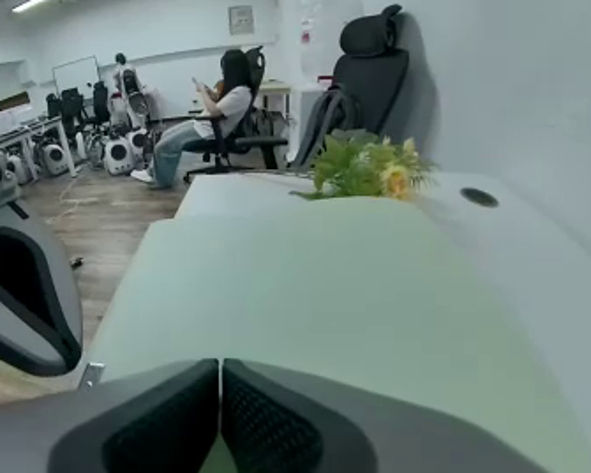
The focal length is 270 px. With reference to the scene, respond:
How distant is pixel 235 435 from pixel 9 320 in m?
0.119

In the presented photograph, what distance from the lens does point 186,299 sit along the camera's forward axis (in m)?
0.151

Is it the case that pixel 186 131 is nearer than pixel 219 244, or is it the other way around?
pixel 219 244

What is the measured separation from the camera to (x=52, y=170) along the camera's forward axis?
2421 mm

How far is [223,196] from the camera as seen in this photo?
0.387m

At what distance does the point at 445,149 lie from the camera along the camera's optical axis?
68.5cm

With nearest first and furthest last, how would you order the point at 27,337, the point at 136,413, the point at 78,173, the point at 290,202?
the point at 136,413 → the point at 27,337 → the point at 290,202 → the point at 78,173

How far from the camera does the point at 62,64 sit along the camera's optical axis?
3.250m

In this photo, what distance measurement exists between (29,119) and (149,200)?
6.107 ft

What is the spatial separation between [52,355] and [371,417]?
13.9 centimetres

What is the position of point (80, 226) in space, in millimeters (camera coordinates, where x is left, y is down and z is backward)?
(1614, -72, -1591)

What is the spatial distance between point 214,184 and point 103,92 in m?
5.309

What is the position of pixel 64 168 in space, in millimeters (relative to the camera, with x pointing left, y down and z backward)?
(2934, -909, -2546)

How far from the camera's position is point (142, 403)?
0.061m

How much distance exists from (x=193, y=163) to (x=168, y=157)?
888 mm

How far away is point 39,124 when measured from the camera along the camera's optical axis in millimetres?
1852

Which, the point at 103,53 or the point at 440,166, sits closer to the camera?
the point at 440,166

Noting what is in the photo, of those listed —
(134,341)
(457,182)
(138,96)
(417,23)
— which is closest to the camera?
(134,341)

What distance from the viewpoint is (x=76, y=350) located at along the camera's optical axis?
0.101 metres

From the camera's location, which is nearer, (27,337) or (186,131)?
(27,337)

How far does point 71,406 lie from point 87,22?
6.101 metres

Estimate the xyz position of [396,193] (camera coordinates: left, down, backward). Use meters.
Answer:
(-0.115, -0.048, -0.304)

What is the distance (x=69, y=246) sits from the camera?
138.3cm
